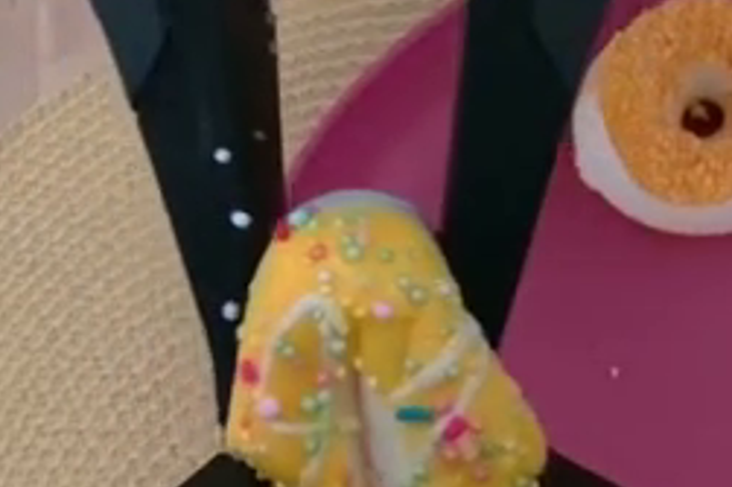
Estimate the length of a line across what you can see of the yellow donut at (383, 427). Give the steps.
Real span ~ 2.6 cm
Edges: (272, 485), (541, 432)
Span in the image = sqrt((541 - 272)**2 + (485 - 432)**2) = 274 px
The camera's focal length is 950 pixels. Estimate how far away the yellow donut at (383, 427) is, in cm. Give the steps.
Depth = focal length * real span / span in the image = 950 * 2.6 / 274 = 9.0 cm
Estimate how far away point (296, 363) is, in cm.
8.9
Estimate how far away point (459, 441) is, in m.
0.086
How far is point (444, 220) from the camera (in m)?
0.094
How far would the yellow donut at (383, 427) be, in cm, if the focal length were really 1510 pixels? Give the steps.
Depth = focal length * real span / span in the image = 1510 * 2.6 / 274 = 14.3 cm
